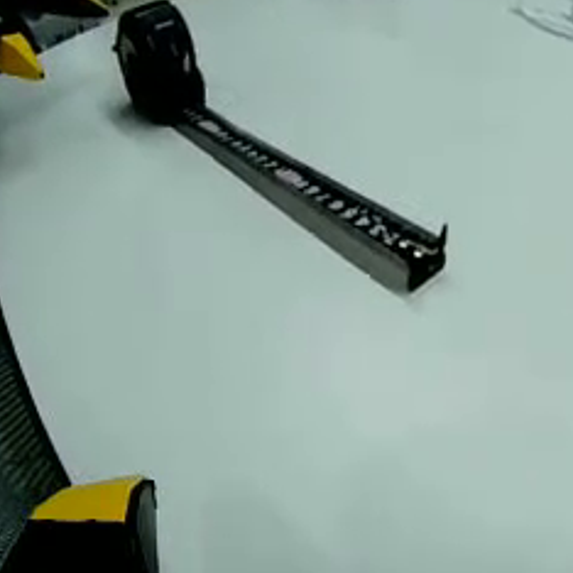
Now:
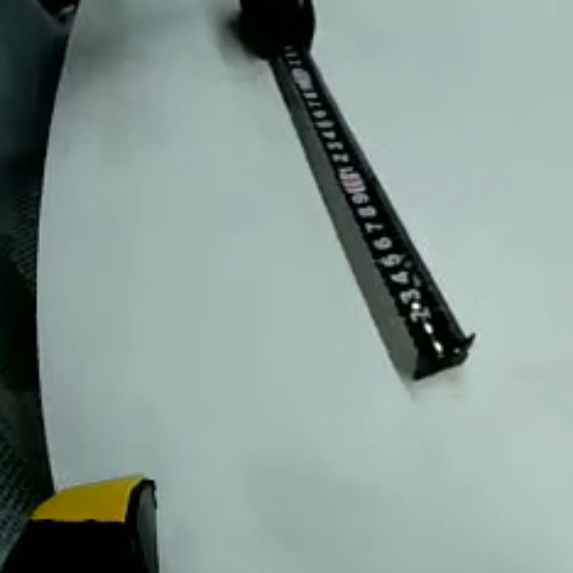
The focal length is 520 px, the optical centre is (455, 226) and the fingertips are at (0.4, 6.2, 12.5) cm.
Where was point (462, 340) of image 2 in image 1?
[435, 240]
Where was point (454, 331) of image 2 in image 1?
[426, 237]
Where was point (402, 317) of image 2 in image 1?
[377, 248]
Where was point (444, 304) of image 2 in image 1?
[408, 223]
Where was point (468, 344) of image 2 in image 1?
[442, 242]
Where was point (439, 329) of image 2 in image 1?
[413, 241]
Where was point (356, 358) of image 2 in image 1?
[342, 300]
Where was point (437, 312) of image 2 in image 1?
[404, 231]
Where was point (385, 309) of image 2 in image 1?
[359, 250]
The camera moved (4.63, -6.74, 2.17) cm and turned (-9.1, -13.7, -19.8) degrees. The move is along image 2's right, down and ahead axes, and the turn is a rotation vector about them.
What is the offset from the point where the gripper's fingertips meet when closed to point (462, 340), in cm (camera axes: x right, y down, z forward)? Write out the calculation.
Match in image 1: (435, 240)
Lens distortion: small
Without the rotation = (435, 240) rotated by (9.1, 13.7, 19.8) degrees = (570, 172)
Shift in y = 172 - 340 = -168 px
Pixels from centre = 172 - 226 = -54 px
Depth = (focal length × move down - pixels from centre × move ahead) / shift = (520 × (-6.74) - (-54) × 2.17) / (-168) = (-3504.8 - (-117.18)) / (-168) = -3387.62 / (-168) = 20.2 cm
Right of the camera = (x - centre x) × depth / focal length = (462 - 455) × 20.2 / 520 = 0.3 cm
Down from the camera = (y - centre y) × depth / focal length = (340 - 226) × 20.2 / 520 = 4.4 cm
From the fingertips = (right, down, depth) - fingertips = (0.3, 4.4, 20.2) - (0.4, 6.2, 12.5) = (-0.1, -1.8, 7.7) cm
Would closing now pinch that exact spot? no
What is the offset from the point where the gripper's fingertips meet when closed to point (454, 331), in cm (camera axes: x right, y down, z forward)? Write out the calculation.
Match in image 1: (426, 237)
Lens distortion: small
Without the rotation = (426, 237) rotated by (9.1, 13.7, 19.8) degrees = (562, 166)
Shift in y = 166 - 331 = -165 px
Pixels from centre = 166 - 226 = -60 px
Depth = (focal length × move down - pixels from centre × move ahead) / shift = (520 × (-6.74) - (-60) × 2.17) / (-165) = (-3504.8 - (-130.2)) / (-165) = -3374.6 / (-165) = 20.5 cm
Right of the camera = (x - centre x) × depth / focal length = (454 - 455) × 20.5 / 520 = 0.0 cm
Down from the camera = (y - centre y) × depth / focal length = (331 - 226) × 20.5 / 520 = 4.1 cm
From the fingertips = (right, down, depth) - fingertips = (0.0, 4.1, 20.5) - (0.4, 6.2, 12.5) = (-0.4, -2.1, 8.0) cm
Would closing now pinch that exact spot? no
